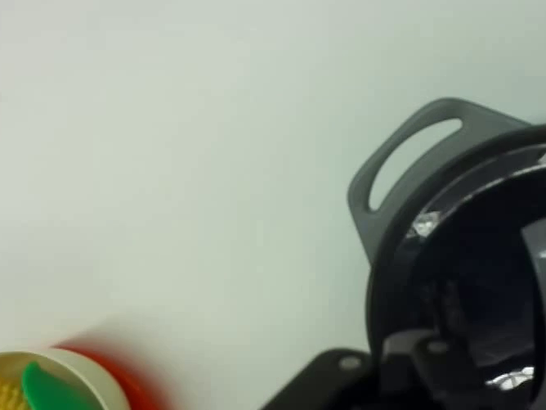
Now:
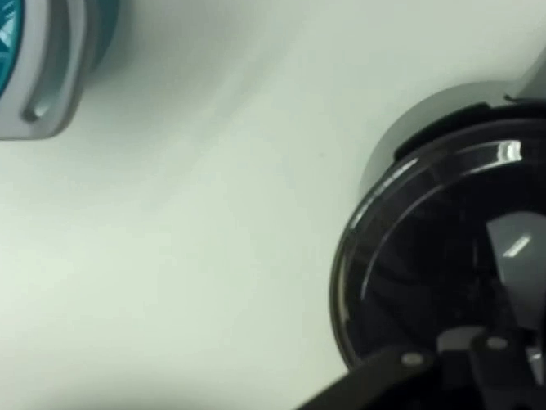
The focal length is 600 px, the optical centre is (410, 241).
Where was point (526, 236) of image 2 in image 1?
moved
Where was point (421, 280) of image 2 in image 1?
moved
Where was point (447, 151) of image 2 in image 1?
moved
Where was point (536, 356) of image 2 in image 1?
on the gripper
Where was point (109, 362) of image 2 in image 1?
out of view
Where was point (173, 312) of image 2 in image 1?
out of view
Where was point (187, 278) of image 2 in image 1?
out of view
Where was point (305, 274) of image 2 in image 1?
out of view
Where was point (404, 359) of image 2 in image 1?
on the gripper
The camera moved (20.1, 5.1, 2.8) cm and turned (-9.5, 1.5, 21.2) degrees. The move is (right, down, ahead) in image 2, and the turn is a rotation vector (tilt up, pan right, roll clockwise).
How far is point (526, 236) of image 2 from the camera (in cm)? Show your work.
In image 1: it moved, so can't triangulate
Depth ≈ 17.1 cm
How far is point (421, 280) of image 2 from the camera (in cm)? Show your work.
In image 1: it moved, so can't triangulate
Depth ≈ 18.3 cm
